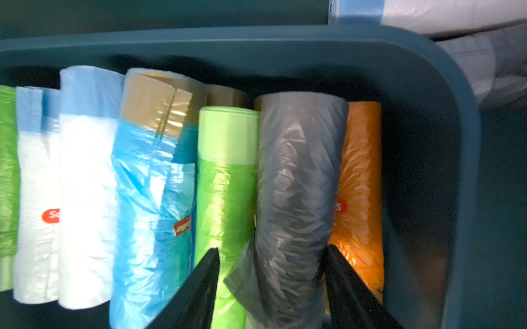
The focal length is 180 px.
the green roll at (229, 126) forward distance from tips along the approach axis = 3.2cm
end effector tip to the orange roll at (357, 226) distance = 6.4cm
TCP aim correction toward the green roll at (229, 126) = 2.3cm left and 5.8cm up
